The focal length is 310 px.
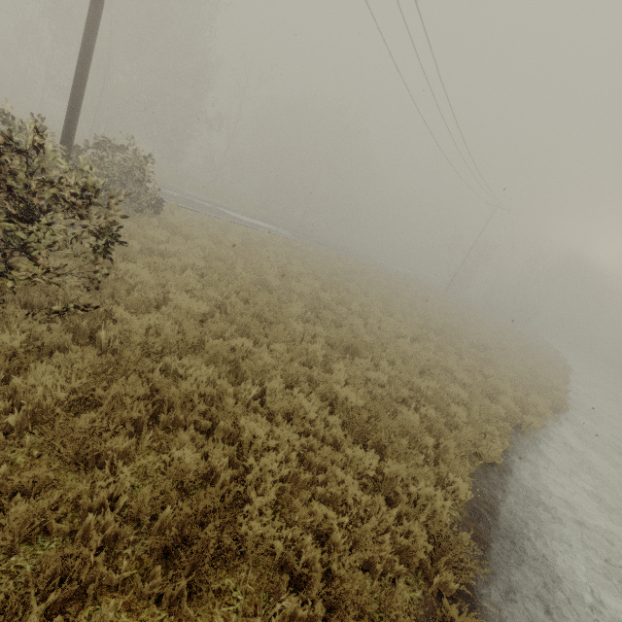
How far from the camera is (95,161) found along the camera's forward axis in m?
9.86

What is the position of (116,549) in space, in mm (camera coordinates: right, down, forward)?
(-1860, 2278, 2969)

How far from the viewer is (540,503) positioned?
7.04 metres

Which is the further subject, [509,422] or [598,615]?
[509,422]

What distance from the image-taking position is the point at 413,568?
414cm

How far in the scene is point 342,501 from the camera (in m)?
4.67

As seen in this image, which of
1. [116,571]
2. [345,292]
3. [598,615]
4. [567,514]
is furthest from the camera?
[345,292]

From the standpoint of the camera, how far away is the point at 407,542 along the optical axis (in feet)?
13.7

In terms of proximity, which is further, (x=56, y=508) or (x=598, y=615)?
(x=598, y=615)

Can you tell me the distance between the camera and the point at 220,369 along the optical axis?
5.63 metres

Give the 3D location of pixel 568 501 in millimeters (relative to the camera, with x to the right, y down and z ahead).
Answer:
(6441, 4761, 7793)

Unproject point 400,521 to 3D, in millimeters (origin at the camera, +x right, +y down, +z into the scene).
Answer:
(1296, 3034, 4484)

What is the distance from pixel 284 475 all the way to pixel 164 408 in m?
1.88

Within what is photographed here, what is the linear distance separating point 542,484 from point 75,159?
53.3ft

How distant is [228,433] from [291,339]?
379 centimetres

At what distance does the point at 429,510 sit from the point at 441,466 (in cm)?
158

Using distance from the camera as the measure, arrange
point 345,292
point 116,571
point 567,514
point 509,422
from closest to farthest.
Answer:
1. point 116,571
2. point 567,514
3. point 509,422
4. point 345,292

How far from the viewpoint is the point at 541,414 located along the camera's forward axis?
11625mm

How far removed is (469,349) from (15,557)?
54.7ft

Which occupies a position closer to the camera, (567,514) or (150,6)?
(567,514)

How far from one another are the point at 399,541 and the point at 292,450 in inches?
74.3

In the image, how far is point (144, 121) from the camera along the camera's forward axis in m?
27.9

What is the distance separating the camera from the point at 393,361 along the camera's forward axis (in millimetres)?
10352
